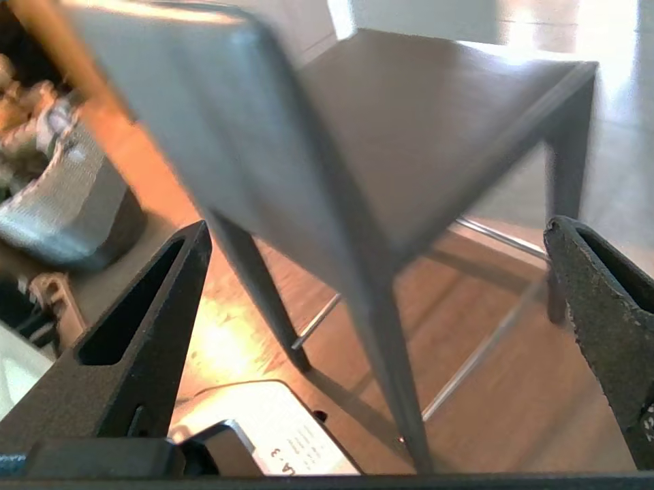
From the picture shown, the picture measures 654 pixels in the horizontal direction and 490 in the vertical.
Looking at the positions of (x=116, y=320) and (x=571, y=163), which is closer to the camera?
(x=116, y=320)

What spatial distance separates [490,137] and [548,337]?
0.605m

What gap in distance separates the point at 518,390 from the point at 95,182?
3.895 ft

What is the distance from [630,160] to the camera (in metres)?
1.188

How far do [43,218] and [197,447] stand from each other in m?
0.791

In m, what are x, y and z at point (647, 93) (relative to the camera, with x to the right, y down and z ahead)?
(1.055, -0.499, 1.371)

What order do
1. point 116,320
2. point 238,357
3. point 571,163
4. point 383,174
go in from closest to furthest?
point 116,320 → point 383,174 → point 571,163 → point 238,357

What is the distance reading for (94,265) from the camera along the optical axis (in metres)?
1.315

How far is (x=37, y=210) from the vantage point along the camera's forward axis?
1.124m

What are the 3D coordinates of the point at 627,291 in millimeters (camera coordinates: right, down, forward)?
(65, 10, 91)

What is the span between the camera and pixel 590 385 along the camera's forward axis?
80.8cm

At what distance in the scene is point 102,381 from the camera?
0.074 m

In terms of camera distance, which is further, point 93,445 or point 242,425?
point 242,425

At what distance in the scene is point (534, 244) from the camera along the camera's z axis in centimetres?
106.6

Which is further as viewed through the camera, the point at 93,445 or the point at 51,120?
the point at 51,120

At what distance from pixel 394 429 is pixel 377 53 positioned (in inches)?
27.17

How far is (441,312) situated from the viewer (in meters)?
1.010

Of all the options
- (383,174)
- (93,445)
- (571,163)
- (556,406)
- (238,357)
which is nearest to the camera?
(93,445)

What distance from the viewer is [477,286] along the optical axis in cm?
102.7

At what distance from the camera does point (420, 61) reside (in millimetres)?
613

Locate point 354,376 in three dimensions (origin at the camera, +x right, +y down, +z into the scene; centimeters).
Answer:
(6.3, 28.8, 96.1)

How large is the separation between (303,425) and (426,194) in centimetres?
40.7

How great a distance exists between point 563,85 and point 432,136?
0.173 m
